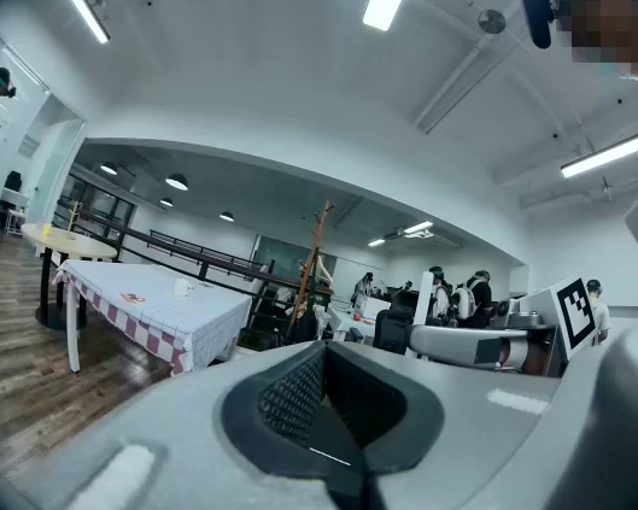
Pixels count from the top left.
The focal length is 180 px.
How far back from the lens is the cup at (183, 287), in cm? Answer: 94.0
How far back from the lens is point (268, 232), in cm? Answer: 609.8
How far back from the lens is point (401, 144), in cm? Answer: 203.0
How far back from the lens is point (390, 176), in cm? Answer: 194.7
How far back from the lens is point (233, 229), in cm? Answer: 615.7
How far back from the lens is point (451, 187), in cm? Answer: 208.1
